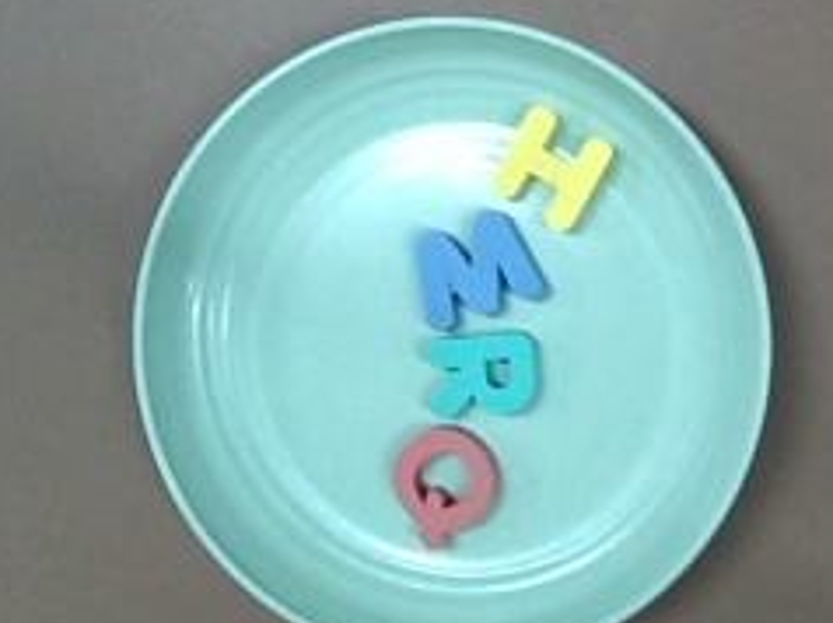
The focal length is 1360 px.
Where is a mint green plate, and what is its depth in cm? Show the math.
Pixel: (285, 372)
Edges: (134, 343), (768, 343)
Size in pixels = 768 - 134 = 634 px
Physical size: about 19.8 cm
Distance from the camera = focal length * physical size / size in pixels = 1360 * 19.8 / 634 = 42.5 cm
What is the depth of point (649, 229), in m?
0.424
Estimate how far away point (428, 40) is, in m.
0.423
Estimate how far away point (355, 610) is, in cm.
42.5
